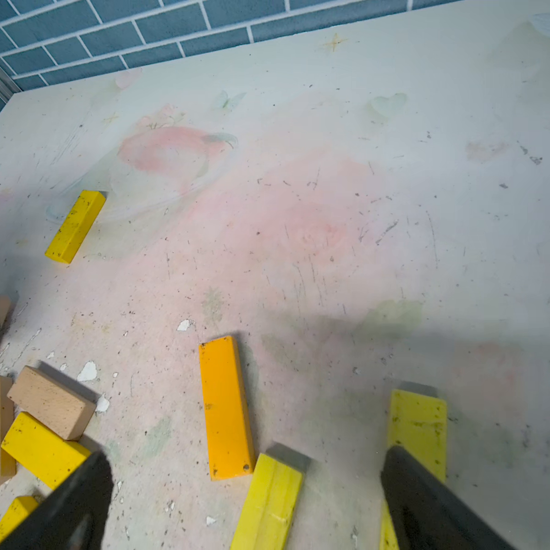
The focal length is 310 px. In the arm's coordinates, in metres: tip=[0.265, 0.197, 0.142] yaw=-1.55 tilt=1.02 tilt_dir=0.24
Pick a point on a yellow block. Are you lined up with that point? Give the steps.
Yellow block: pixel (271, 500)
Where the gripper would land if lowered vertically: (303, 468)
Error right in the image ≈ -0.018 m
Error up in the image ≈ -0.017 m
Image right, in the arm's axes = (cos(yaw), sin(yaw)) = (cos(-1.55), sin(-1.55)) = (0.021, -1.000)
Image up, in the arm's axes = (-sin(yaw), cos(yaw)) = (1.000, 0.021)
Move = error right * image right + error up * image up = -0.018 * (0.021, -1.000) + (-0.017) * (1.000, 0.021) = (-0.017, 0.018) m
New position = tip + move = (0.265, 0.197) + (-0.017, 0.018) = (0.248, 0.215) m
Distance to move = sqrt((-0.017)^2 + 0.018^2) = 0.025 m
Lined up (within 0.02 m)? 0.025 >= 0.02, so no
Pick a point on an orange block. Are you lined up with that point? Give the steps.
Orange block: pixel (225, 409)
Where the gripper would land if lowered vertically: (303, 468)
Error right in the image ≈ -0.049 m
Error up in the image ≈ 0.033 m
Image right, in the arm's axes = (cos(yaw), sin(yaw)) = (cos(-1.55), sin(-1.55)) = (0.021, -1.000)
Image up, in the arm's axes = (-sin(yaw), cos(yaw)) = (1.000, 0.021)
Move = error right * image right + error up * image up = -0.049 * (0.021, -1.000) + 0.033 * (1.000, 0.021) = (0.032, 0.050) m
New position = tip + move = (0.265, 0.197) + (0.032, 0.050) = (0.297, 0.247) m
Distance to move = sqrt(0.032^2 + 0.050^2) = 0.059 m
Lined up (within 0.02 m)? 0.059 >= 0.02, so no
